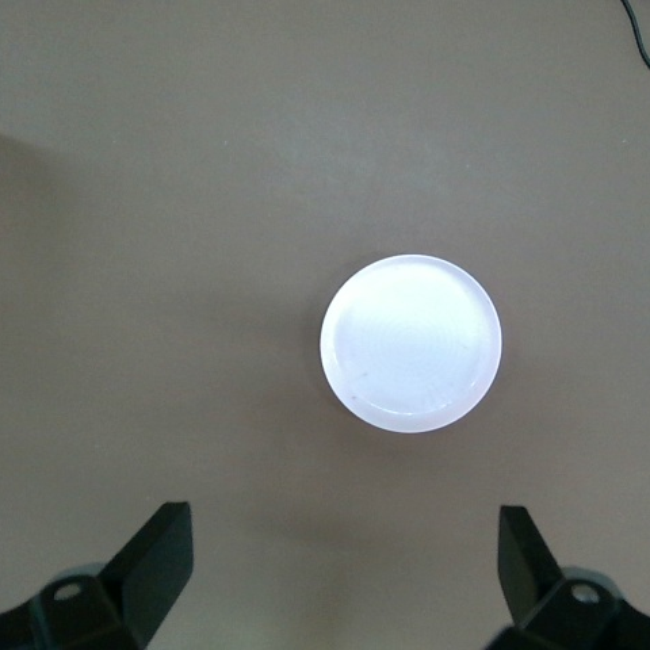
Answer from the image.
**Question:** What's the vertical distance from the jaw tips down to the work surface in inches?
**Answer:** 15.4

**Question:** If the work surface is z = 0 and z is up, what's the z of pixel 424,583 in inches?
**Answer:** 0.0

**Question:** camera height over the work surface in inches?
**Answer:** 21.4

